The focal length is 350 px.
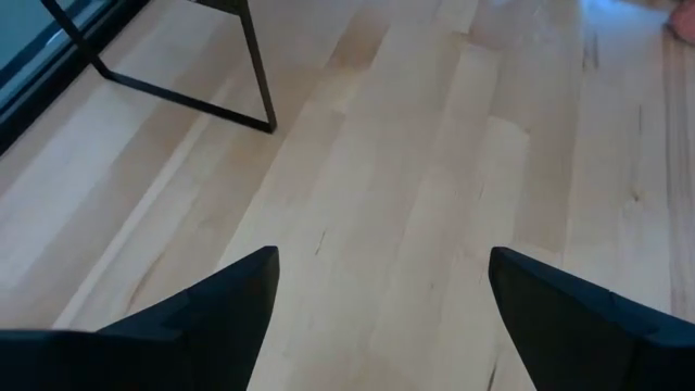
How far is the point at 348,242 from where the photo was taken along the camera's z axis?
310 mm

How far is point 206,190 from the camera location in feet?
1.07

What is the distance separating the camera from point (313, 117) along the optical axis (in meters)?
0.36

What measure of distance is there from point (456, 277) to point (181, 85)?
0.34 meters

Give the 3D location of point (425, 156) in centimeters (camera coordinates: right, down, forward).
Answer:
(7.4, -4.2, 35.1)

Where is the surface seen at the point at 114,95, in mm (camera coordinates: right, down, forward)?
(-248, -109, 365)

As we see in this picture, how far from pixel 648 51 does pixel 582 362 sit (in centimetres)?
53.2

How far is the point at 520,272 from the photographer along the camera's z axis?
8.9 cm

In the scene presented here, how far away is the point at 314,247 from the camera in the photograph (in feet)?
1.01

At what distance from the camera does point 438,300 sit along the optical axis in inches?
11.53

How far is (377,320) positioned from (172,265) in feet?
0.58

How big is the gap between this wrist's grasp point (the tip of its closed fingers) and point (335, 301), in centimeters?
19.2

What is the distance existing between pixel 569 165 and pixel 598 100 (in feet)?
0.34

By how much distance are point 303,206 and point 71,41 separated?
0.31 metres

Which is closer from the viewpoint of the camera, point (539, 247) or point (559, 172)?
point (539, 247)

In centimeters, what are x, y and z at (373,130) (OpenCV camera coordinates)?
(2.3, -7.0, 36.2)

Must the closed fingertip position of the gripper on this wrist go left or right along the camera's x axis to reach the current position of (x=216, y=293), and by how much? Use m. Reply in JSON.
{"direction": "left", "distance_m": 0.038}

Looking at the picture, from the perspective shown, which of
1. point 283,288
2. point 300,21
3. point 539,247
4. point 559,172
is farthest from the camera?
point 300,21

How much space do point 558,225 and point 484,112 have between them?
0.14 m

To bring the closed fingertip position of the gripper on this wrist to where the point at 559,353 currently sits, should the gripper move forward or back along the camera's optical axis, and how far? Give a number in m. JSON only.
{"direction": "back", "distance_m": 0.034}

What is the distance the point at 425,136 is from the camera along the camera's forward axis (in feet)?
1.19

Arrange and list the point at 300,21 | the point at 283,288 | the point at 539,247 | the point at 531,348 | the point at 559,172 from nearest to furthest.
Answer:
the point at 531,348, the point at 283,288, the point at 539,247, the point at 559,172, the point at 300,21

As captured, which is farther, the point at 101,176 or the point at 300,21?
the point at 300,21

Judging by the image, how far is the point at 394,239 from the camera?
314 mm

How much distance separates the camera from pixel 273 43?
16.00 inches

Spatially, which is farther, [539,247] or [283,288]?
[539,247]

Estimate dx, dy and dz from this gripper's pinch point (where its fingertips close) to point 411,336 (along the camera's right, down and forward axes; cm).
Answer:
(3.8, 9.1, 17.1)
